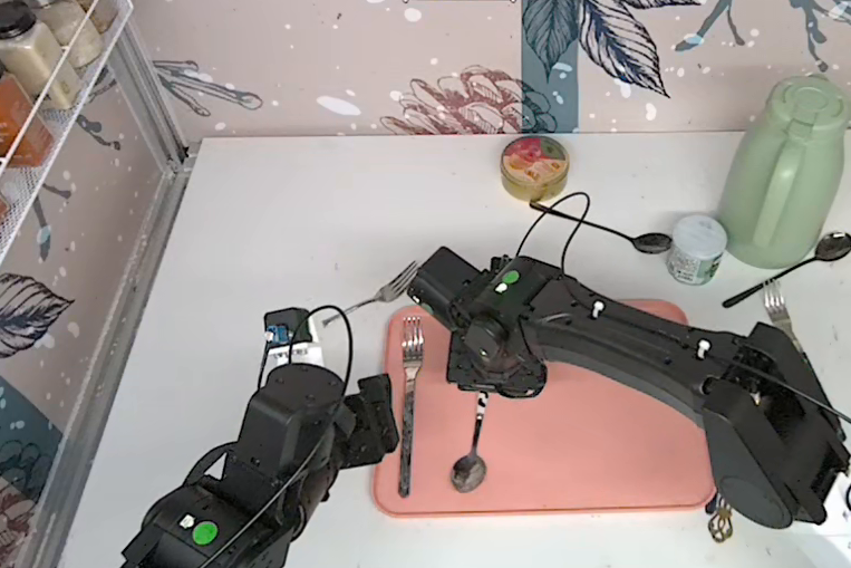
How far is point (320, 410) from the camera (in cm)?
56.9
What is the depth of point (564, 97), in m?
1.245
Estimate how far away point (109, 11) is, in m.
0.924
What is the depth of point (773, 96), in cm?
94.5
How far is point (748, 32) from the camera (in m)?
1.182
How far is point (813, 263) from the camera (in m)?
1.091
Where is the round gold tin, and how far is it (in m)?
(533, 170), 1.158 m
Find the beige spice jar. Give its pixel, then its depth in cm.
(29, 56), 77.4 cm
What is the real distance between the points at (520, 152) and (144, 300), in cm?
54.8
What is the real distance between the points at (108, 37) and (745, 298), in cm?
82.5
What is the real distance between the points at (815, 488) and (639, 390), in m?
0.146
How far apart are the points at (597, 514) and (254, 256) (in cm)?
56.9
